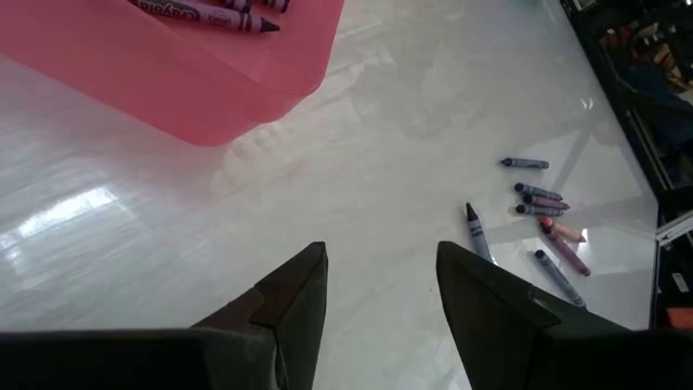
If the pink tray at (208, 81) were pushed to the left in the image, would it end up nearer the photo's centre?
(A) no
(B) yes
(A) no
From the camera's perspective, if the gripper moves sideways to knock the dark blue crayon at (525, 189) aside, is the gripper side farthest from the dark blue crayon at (525, 189) its right or left?
(A) left
(B) right
(A) left
Suppose a fan blew on the pink tray at (208, 81) from the side that faces away from the centre of the picture. Which way would it get pushed, right or left?
(A) right
(B) left
(A) right
